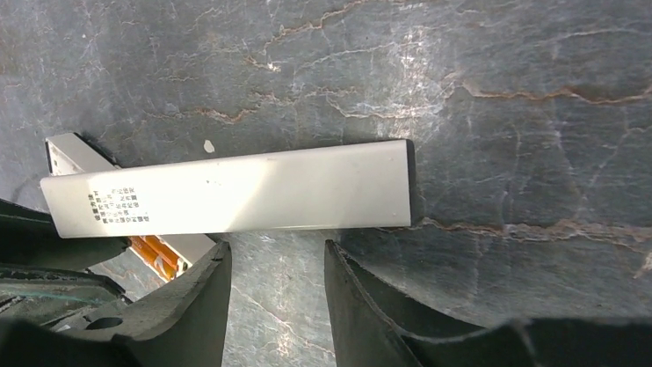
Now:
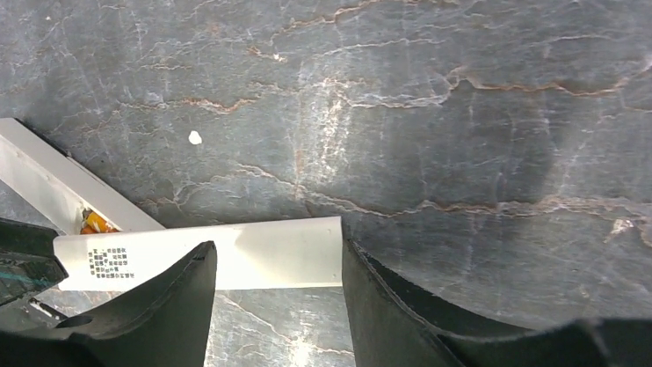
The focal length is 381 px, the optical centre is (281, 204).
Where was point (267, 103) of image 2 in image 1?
[266, 113]
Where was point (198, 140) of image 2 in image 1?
[211, 148]
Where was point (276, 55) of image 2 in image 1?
[270, 64]
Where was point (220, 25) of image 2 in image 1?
[218, 36]
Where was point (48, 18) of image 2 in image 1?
[84, 35]
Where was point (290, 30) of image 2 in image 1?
[280, 38]
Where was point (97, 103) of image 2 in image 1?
[128, 113]
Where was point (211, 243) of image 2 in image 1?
moved
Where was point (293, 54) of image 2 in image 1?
[285, 62]
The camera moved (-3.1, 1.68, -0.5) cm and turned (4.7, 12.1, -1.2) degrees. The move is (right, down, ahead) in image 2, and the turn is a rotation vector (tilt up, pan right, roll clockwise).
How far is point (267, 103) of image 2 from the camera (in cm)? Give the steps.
In image 1: (266, 113)
Lens distortion: small
With the camera's turn undone = (266, 113) rotated by (-4.7, -12.1, 1.2) degrees = (186, 142)
Shift in x = 186 - 267 = -81 px
Pixels from centre = 186 - 281 = -95 px
Depth = (focal length * move right - pixels from centre * move ahead) / shift = (381 * (-3.1) - (-95) * (-0.5)) / (-81) = (-1181.1 - 47.5) / (-81) = -1228.6 / (-81) = 15.2 cm
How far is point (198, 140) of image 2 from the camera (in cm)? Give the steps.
In image 1: (211, 148)
Lens distortion: small
With the camera's turn undone = (211, 148) rotated by (-4.7, -12.1, 1.2) degrees = (125, 175)
Shift in x = 125 - 198 = -73 px
Pixels from centre = 125 - 281 = -156 px
Depth = (focal length * move right - pixels from centre * move ahead) / shift = (381 * (-3.1) - (-156) * (-0.5)) / (-73) = (-1181.1 - 78) / (-73) = -1259.1 / (-73) = 17.2 cm
